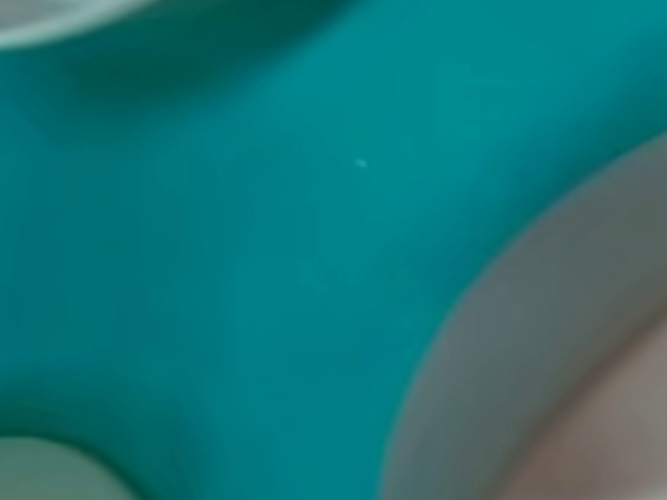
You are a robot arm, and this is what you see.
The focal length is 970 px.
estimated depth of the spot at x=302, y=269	16.4 cm
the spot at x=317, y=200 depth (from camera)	16.3 cm
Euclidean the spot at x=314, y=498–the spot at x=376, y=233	4.7 cm
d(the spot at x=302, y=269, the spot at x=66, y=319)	4.7 cm
